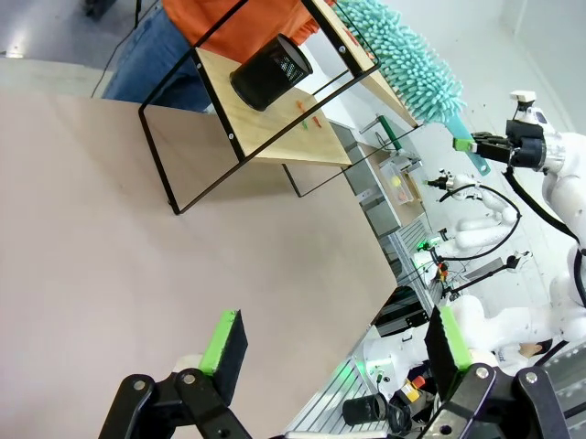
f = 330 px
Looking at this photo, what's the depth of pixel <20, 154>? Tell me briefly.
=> The camera is separated from pixel <20, 154> by 0.31 m.
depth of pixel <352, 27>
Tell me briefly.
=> Along the camera's viewing axis, pixel <352, 27> is 0.47 m out.
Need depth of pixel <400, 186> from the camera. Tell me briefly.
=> Looking through the camera, pixel <400, 186> is about 2.31 m away.
